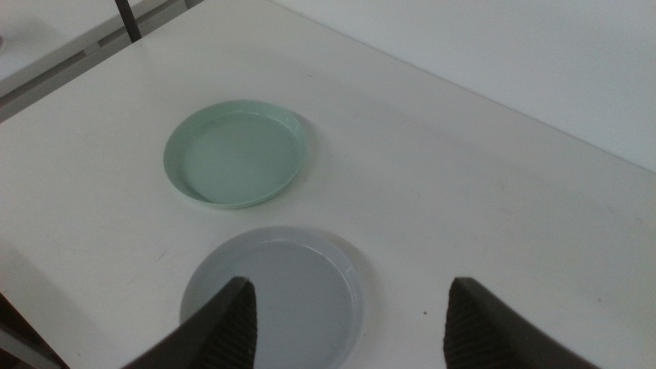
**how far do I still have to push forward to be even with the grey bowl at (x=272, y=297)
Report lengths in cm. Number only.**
32.2

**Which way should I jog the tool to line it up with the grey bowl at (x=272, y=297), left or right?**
left

